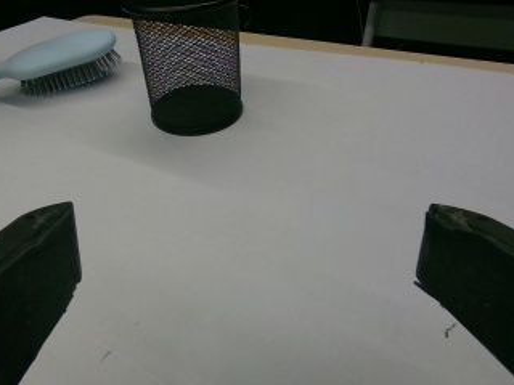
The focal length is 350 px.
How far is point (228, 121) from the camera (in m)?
0.295
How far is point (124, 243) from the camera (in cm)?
20.8
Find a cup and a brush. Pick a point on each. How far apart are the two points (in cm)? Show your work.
Cup: at (185, 29), depth ≈ 23.4 cm
Brush: at (71, 60), depth ≈ 35.2 cm
Difference in the image plane ≈ 12.8 cm
Depth difference = 35.2 - 23.4 = 11.8 cm
Distance = sqrt(difference in the image plane^2 + depth difference^2) = sqrt(12.8^2 + 11.8^2) = 17.4 cm
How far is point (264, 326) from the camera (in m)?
0.164
